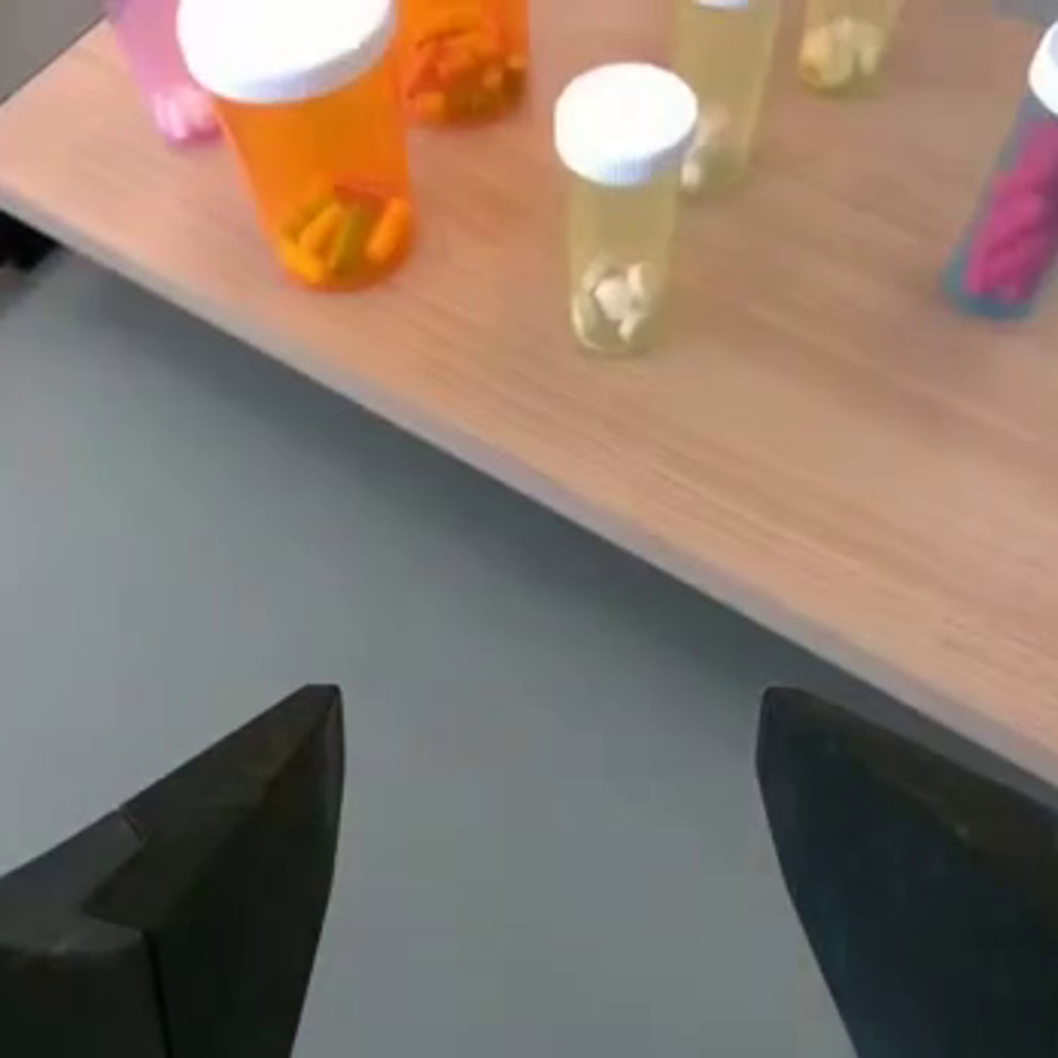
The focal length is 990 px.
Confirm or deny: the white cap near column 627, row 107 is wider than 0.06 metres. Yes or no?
No.
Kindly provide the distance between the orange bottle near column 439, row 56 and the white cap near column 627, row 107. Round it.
0.09 metres.
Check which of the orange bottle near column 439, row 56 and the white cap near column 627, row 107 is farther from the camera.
The orange bottle.
